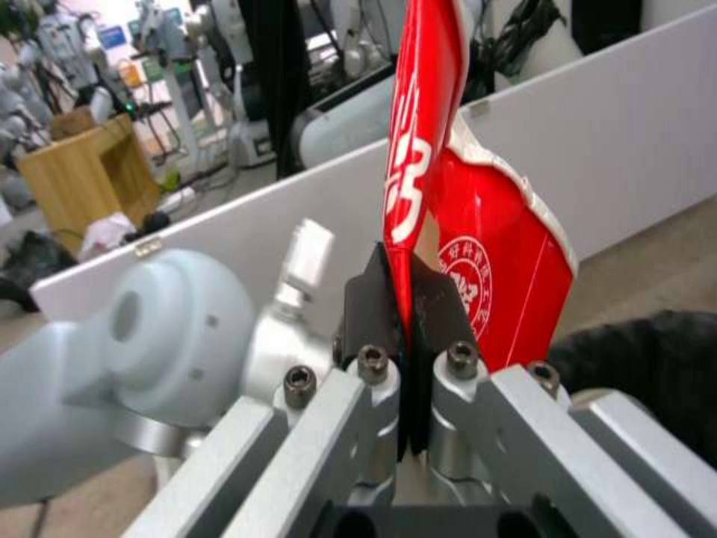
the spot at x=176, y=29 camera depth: 2.42 m
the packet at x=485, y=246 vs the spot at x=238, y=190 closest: the packet at x=485, y=246
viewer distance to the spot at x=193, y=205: 2.28 m
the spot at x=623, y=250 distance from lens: 0.99 m
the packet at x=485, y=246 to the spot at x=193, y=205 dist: 2.41 m
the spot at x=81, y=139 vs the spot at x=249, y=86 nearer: the spot at x=81, y=139
